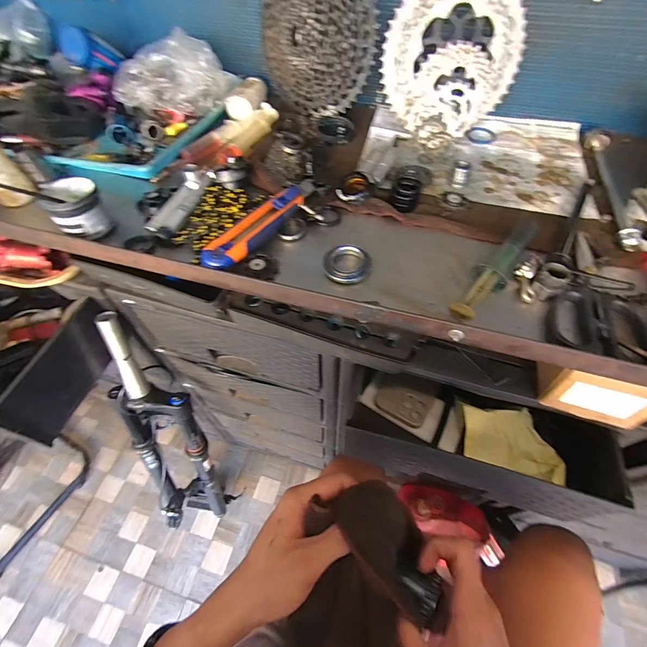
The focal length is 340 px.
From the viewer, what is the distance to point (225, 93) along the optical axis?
53.2 cm

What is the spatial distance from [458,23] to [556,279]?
0.352m

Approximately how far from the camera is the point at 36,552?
94.8 centimetres

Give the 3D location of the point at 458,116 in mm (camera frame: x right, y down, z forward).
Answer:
(188, -288, 469)

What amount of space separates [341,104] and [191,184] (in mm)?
256

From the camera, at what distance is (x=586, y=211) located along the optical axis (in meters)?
0.401

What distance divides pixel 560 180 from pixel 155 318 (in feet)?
2.034

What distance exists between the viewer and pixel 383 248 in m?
0.377

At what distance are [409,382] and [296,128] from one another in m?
0.437

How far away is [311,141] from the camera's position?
49.0cm

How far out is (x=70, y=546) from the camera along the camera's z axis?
3.161 ft

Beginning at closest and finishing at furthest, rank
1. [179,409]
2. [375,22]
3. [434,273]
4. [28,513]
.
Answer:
1. [434,273]
2. [375,22]
3. [179,409]
4. [28,513]

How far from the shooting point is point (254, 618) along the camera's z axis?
0.257m

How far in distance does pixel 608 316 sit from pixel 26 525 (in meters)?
1.451

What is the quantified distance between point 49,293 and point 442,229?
2.369ft

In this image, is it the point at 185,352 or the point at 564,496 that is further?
the point at 185,352

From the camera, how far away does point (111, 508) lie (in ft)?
3.363

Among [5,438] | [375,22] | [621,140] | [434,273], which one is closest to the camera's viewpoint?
[434,273]

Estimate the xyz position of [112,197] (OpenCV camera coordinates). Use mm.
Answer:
(-321, -191, 512)

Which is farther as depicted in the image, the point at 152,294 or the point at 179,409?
the point at 179,409

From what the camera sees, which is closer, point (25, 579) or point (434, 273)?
point (434, 273)

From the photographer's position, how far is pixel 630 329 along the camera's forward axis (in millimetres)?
307

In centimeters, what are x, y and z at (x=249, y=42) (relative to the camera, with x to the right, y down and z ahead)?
(-11.8, -45.0, 54.0)
